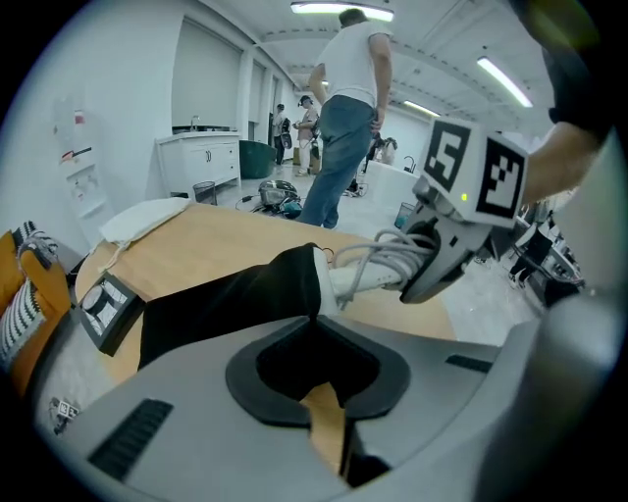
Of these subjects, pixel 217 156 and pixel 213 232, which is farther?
pixel 217 156

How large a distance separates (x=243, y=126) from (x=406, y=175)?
293.3 centimetres

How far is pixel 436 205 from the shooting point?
119 millimetres

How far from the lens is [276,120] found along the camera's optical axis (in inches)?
118.49

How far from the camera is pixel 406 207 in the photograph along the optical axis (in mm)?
1422

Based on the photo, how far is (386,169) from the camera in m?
1.816

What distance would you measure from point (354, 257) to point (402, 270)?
20.3 centimetres

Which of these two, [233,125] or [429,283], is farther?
[233,125]

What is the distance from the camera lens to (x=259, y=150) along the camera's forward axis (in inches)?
80.97

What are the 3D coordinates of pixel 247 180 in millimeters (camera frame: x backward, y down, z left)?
(-2243, -1097, 1079)

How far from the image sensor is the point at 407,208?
1417 mm

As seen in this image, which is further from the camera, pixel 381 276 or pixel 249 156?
pixel 249 156

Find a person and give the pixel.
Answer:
(349,109)

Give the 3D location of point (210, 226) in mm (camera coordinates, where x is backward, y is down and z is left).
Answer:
(-357, -53, 278)

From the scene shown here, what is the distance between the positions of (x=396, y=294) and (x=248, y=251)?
323 mm

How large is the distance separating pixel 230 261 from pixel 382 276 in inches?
10.82

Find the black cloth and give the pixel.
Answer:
[226, 304]

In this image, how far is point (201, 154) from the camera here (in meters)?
1.157

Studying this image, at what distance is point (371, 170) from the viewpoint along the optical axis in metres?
1.898
